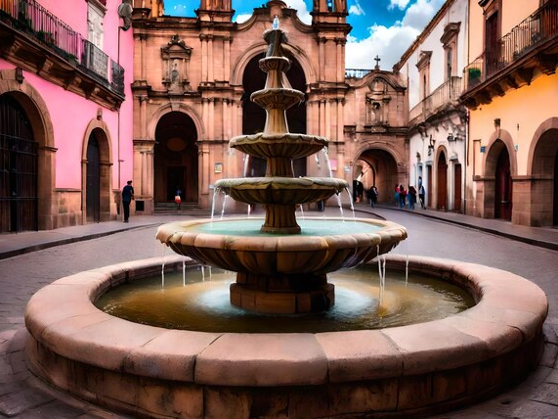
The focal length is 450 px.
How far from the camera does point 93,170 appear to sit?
18.0 m

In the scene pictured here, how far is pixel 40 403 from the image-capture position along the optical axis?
2812 millimetres

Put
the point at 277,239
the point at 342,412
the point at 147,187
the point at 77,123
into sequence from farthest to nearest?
the point at 147,187 → the point at 77,123 → the point at 277,239 → the point at 342,412

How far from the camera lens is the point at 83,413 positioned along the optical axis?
270cm

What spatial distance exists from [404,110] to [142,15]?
18.1m

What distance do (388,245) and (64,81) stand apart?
13.9m

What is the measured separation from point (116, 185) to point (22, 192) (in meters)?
6.87

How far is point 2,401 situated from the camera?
2.82m

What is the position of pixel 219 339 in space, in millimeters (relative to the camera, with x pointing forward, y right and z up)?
(2802, -367, -797)

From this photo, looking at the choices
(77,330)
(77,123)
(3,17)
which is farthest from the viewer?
(77,123)

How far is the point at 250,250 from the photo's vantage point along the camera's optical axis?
3748 millimetres

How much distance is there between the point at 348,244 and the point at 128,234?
1126cm

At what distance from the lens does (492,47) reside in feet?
58.9

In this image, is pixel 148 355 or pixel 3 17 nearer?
pixel 148 355

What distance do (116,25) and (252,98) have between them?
57.3ft

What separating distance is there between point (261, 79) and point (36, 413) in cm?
3208

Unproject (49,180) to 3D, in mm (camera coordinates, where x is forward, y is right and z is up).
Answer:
(13976, -7013, 881)

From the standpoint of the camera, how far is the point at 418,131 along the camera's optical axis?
28690 mm

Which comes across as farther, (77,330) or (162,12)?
(162,12)

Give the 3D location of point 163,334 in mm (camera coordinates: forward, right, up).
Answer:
(2907, -735, -795)

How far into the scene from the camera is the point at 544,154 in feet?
47.1

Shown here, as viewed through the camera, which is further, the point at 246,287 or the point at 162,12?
the point at 162,12

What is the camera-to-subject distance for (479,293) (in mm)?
4519
